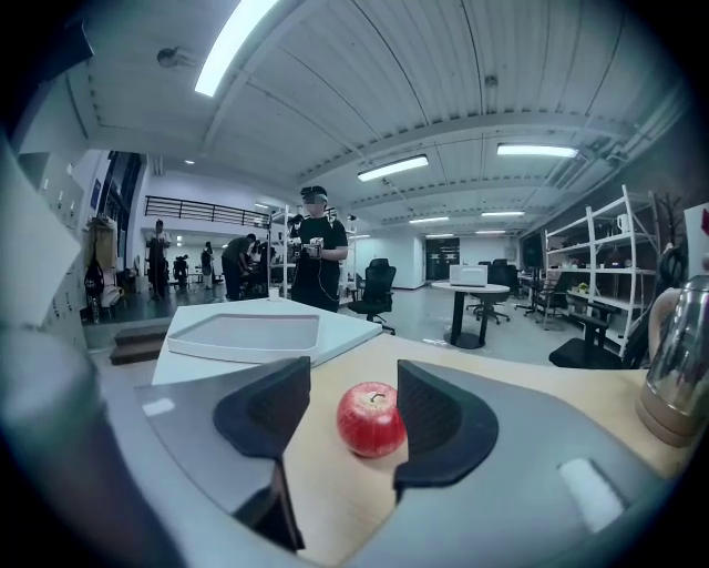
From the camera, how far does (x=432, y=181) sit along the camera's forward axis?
3.130 meters

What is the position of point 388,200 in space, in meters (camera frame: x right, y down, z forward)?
(0.856, -2.010, 4.034)

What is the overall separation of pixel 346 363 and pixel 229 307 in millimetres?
709

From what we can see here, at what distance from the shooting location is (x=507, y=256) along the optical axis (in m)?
3.980

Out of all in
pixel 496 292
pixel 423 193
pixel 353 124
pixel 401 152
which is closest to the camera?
pixel 496 292

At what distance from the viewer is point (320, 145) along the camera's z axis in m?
2.193

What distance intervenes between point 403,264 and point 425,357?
16.027 ft

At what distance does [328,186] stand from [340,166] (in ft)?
3.850

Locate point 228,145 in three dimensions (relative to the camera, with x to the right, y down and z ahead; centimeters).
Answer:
(-195.3, -205.1, 180.9)

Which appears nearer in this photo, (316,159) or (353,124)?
(353,124)

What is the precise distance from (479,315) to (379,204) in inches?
138.99

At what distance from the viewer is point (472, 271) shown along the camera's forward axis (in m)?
1.731

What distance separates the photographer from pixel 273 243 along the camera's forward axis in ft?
9.517

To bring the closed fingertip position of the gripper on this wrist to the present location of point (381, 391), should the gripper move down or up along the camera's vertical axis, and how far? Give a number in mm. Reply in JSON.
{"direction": "down", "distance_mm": 63}

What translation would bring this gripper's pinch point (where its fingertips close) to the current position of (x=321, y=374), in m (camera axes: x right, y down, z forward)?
(-0.056, 0.129, 0.182)

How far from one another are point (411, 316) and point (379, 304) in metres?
1.183

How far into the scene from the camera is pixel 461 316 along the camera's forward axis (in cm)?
204.4

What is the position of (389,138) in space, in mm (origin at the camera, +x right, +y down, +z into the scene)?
(493, -2009, 1963)

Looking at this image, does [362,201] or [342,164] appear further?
[362,201]

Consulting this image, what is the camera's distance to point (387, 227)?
16.770ft

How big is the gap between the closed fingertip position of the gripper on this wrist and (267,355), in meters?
0.264

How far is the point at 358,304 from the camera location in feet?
7.747

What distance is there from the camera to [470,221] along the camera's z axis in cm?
436.6

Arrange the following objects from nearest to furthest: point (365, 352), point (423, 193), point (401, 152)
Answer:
point (365, 352), point (401, 152), point (423, 193)

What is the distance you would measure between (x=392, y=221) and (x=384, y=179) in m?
2.405

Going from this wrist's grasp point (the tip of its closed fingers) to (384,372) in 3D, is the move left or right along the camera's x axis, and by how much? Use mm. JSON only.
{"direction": "right", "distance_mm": 65}

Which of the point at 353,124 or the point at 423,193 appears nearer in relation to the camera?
the point at 353,124
